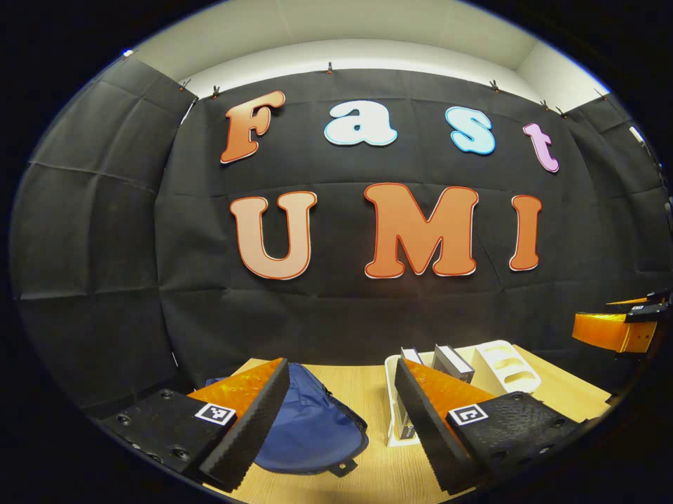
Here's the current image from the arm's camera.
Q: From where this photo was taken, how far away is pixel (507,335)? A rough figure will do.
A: 67 centimetres
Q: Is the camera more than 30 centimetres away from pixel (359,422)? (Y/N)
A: Y
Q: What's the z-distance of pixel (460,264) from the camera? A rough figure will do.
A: 65 centimetres
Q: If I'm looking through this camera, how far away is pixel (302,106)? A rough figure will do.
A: 64 centimetres
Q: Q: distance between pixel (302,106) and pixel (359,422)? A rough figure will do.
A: 111 centimetres
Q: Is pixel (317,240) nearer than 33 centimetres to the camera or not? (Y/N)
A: N
